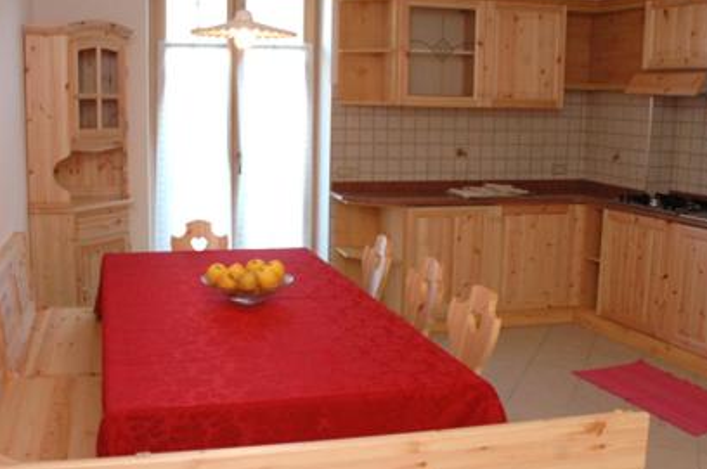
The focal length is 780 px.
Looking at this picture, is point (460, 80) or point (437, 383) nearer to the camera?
point (437, 383)

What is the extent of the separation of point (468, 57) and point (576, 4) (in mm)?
817

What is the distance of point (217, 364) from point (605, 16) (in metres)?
4.64

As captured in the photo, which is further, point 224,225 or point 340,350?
point 224,225

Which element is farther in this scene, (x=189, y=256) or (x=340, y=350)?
(x=189, y=256)

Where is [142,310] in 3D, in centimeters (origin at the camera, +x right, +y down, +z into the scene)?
(-73, 26, 266)

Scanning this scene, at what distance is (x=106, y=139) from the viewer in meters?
4.66

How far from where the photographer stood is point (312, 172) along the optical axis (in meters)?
5.81

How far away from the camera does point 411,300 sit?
2.96m

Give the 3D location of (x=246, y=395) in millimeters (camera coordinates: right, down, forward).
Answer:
(-270, 407, 1972)

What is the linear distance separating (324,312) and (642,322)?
2858mm

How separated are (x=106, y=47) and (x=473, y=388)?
3371 millimetres

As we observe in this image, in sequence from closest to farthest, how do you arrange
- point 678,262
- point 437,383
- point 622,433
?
point 622,433, point 437,383, point 678,262

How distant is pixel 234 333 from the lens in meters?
2.47

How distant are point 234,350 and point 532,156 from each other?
162 inches

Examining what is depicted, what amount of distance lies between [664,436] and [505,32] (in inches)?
112

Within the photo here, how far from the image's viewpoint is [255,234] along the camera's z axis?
5691 mm

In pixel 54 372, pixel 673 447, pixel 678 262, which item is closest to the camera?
pixel 54 372

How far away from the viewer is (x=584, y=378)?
4.40 meters

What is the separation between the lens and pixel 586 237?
539 centimetres

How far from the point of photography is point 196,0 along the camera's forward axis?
5.40 metres

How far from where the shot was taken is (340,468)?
5.05 ft

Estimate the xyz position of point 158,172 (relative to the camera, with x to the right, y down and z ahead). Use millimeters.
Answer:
(-1375, -440, 5421)
